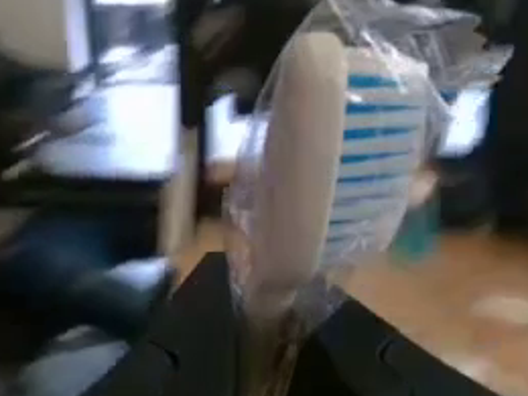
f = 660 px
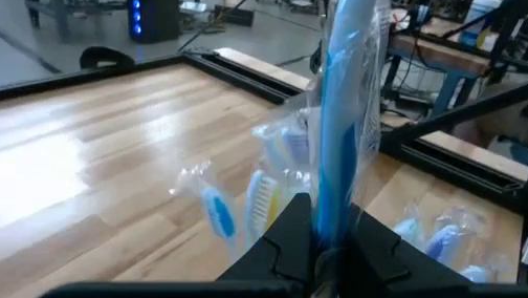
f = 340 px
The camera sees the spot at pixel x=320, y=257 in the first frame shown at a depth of 7.9 cm.
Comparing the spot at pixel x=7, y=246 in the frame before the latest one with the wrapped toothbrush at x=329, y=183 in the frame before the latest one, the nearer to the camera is the wrapped toothbrush at x=329, y=183 in the frame before the latest one.
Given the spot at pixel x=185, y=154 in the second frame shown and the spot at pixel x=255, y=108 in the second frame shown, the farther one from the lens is the spot at pixel x=255, y=108 in the second frame shown.
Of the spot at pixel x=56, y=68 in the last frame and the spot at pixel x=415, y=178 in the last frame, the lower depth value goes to the spot at pixel x=415, y=178 in the last frame.
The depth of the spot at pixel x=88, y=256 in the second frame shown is 33.2 cm.
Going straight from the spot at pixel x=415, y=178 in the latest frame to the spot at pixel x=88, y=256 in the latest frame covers 45.2 cm.
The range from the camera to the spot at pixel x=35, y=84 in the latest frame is 59.2 cm.
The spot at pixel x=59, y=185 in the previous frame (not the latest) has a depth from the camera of 76.1 cm.
